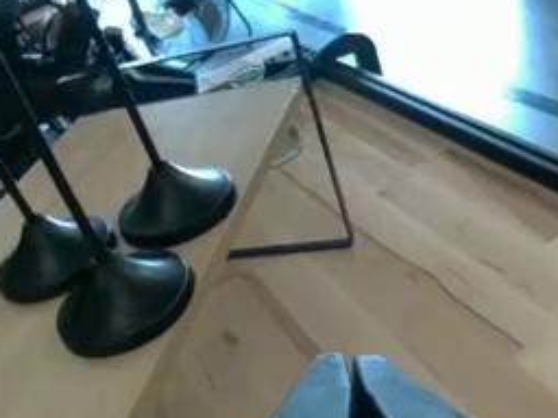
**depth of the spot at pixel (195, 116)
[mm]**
517

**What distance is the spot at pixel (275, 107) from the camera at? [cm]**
48.3

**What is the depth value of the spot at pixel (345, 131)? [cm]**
76.0

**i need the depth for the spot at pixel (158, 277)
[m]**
0.325

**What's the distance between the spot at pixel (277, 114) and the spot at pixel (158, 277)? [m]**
0.185

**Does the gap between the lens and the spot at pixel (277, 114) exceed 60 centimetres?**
Nope.

